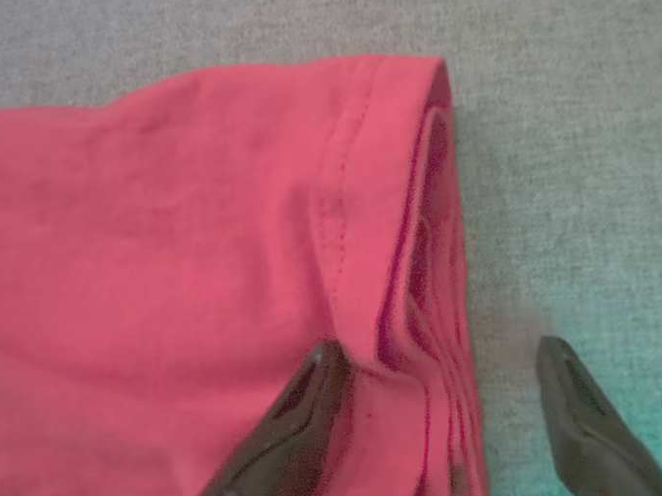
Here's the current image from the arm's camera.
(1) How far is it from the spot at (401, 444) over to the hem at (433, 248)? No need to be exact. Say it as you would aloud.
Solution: four centimetres
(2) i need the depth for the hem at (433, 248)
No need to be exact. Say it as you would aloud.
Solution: ten centimetres
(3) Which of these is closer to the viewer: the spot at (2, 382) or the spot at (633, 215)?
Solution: the spot at (633, 215)
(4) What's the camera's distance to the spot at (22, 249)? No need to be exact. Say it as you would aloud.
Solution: thirteen centimetres
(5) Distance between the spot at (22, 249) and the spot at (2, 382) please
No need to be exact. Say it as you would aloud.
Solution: three centimetres
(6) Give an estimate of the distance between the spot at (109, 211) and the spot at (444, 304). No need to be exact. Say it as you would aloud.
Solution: eight centimetres
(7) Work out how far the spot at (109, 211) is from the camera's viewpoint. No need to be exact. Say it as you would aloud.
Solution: twelve centimetres
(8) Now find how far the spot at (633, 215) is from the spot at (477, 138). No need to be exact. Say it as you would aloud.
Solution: four centimetres
